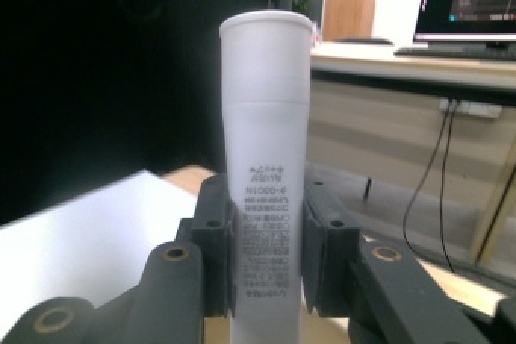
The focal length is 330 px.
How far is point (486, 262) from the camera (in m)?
1.28
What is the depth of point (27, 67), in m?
0.52
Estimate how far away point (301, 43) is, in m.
0.08
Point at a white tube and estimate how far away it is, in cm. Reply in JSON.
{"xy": [264, 35], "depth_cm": 8.0}
